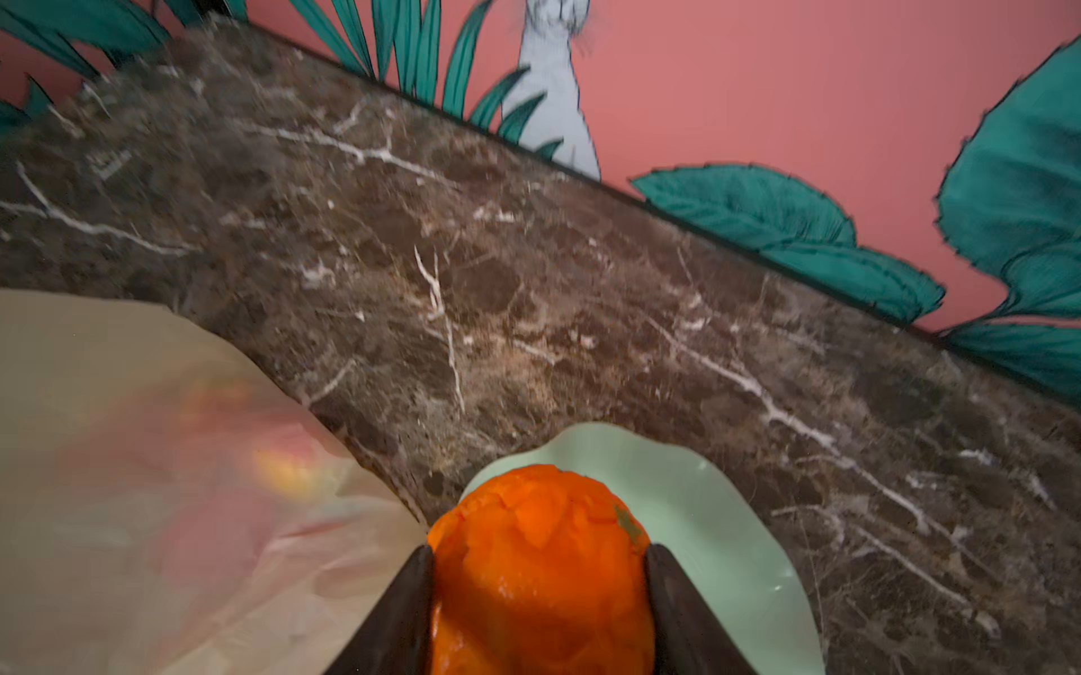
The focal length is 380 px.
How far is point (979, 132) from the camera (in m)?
0.273
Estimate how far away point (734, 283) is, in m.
0.389
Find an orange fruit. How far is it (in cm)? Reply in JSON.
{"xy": [538, 598], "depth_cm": 7.4}
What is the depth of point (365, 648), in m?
0.064
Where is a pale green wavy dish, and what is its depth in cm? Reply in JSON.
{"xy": [681, 498], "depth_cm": 25.3}
